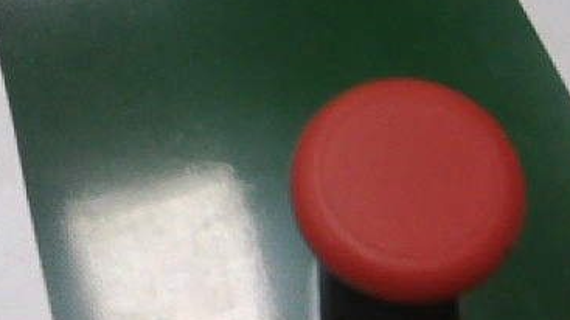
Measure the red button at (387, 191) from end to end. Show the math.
True span ~ 3.7 cm
Opposite edges: (292, 191), (524, 191)
Span in the image = 524 - 292 = 232 px
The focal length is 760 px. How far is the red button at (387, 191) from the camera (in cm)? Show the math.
Distance from the camera = focal length * true span / span in the image = 760 * 3.7 / 232 = 12.1 cm
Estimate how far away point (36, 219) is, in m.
0.194
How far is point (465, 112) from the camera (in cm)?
12.7
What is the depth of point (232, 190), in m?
0.200
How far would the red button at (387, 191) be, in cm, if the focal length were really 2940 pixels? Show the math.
Distance from the camera = focal length * true span / span in the image = 2940 * 3.7 / 232 = 46.9 cm
